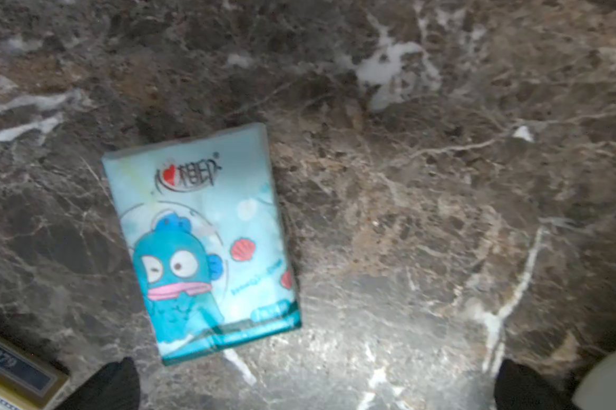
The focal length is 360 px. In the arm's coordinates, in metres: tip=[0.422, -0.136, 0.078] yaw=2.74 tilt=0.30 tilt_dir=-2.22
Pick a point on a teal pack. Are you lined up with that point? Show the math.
Teal pack: at (194, 201)
Spot straight below the gripper: (314, 279)
Gap right in the image ≈ -0.041 m
Gap up in the image ≈ 0.040 m
Image right, in the arm's axes = (cos(yaw), sin(yaw)) = (cos(2.74), sin(2.74)) = (-0.920, 0.391)
Image up, in the arm's axes = (-sin(yaw), cos(yaw)) = (-0.391, -0.920)
Move = gap right · image right + gap up · image up = -0.041 · (-0.920, 0.391) + 0.040 · (-0.391, -0.920) = (0.022, -0.053) m
Target = tip + move = (0.422, -0.136) + (0.022, -0.053) = (0.444, -0.189) m
Length of the move = √(0.022² + (-0.053)²) = 0.057 m
Lined up (within 0.02 m)? 0.057 ≥ 0.02, so no
